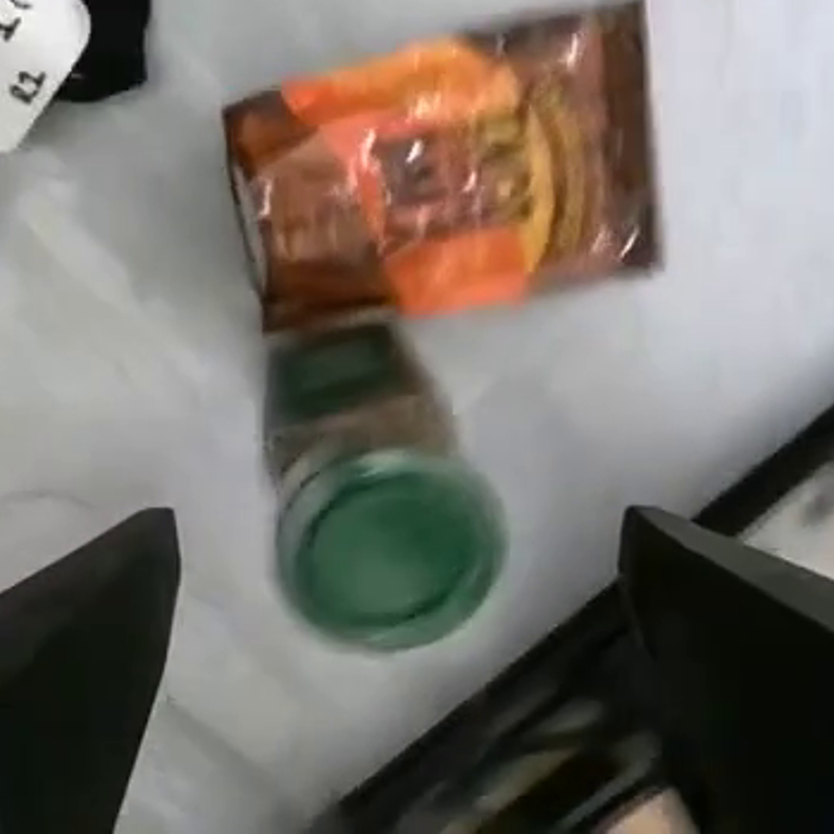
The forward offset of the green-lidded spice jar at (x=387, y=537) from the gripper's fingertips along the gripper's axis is 37 mm.
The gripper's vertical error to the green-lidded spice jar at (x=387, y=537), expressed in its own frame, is 21 mm down.
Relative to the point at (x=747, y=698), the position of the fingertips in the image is higher.
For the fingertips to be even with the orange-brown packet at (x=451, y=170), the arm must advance 141 mm.
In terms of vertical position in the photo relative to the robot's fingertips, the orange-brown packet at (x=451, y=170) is further up.
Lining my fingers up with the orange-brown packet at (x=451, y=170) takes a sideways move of 24 mm right.
